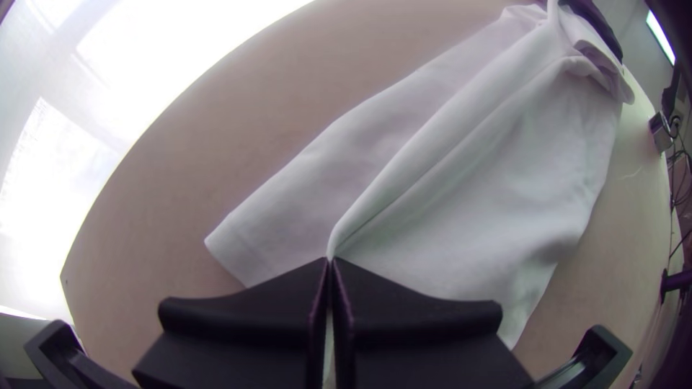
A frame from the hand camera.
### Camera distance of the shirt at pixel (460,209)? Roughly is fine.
~15 cm

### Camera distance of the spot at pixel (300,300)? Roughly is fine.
~6 cm

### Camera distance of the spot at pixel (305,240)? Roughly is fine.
~15 cm

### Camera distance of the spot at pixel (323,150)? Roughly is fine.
~16 cm

